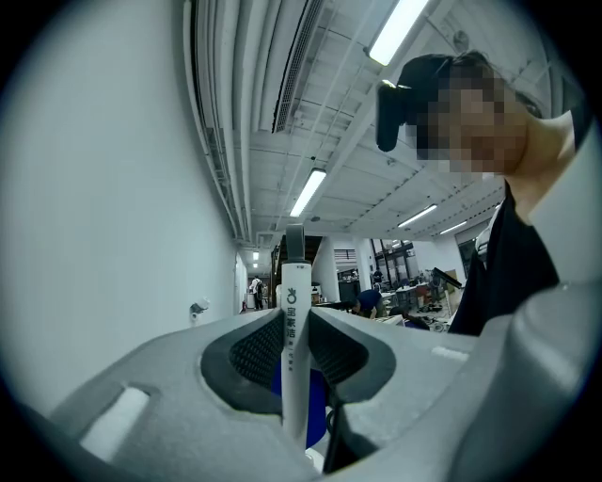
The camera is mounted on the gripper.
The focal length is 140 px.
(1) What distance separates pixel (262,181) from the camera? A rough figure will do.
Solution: 2.2 meters
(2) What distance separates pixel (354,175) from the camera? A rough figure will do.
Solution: 2.2 meters
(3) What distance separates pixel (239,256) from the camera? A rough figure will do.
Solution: 4.2 meters
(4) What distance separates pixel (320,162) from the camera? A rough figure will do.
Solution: 1.9 meters
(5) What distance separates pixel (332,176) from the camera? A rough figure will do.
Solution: 2.0 meters
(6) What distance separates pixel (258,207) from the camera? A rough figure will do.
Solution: 3.0 meters
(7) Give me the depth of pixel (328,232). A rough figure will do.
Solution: 4.0 meters
